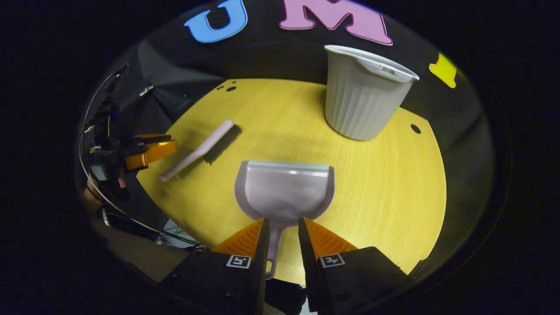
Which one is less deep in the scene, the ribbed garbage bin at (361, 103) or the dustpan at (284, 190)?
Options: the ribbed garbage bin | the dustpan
the ribbed garbage bin

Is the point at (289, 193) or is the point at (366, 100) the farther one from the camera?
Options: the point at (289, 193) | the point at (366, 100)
the point at (289, 193)

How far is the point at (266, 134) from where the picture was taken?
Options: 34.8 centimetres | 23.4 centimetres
34.8 centimetres

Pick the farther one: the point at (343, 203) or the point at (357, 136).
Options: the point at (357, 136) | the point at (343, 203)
the point at (357, 136)

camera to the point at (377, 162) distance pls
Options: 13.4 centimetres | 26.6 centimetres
26.6 centimetres

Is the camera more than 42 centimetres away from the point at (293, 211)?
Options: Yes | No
No

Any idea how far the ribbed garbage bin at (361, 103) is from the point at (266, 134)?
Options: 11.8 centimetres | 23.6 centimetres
23.6 centimetres

